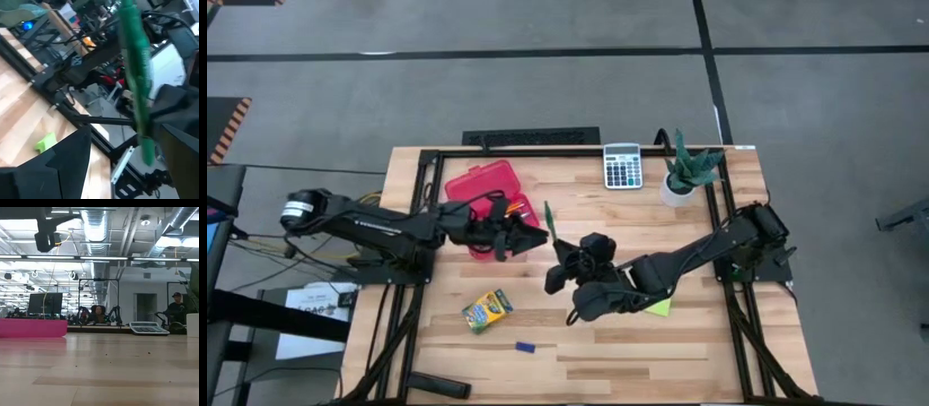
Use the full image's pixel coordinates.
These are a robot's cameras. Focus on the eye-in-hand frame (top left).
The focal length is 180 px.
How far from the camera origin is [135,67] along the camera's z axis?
106 millimetres

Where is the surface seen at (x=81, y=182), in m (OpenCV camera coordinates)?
(-0.008, 0.039, 0.084)

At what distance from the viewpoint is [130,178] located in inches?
29.76

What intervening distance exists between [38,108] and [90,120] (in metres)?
0.20

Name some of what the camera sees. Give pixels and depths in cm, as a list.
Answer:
- pen (136, 77): 11.0 cm

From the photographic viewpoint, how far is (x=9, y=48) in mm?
620

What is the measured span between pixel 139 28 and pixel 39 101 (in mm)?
539

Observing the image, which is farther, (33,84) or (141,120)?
(33,84)

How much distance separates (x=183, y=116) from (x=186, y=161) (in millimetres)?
75

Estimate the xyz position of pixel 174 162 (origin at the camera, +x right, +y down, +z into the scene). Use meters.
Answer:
(0.036, 0.030, 0.084)

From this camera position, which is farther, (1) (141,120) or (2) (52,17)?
(2) (52,17)

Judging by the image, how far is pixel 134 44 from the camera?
0.10 m

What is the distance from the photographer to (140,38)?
99 millimetres

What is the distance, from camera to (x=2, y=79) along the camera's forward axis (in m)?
0.51

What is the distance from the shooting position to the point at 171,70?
4.36 meters

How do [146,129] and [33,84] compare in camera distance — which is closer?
[146,129]

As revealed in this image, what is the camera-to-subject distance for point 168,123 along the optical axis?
130 millimetres

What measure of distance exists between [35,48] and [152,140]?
303.7 cm
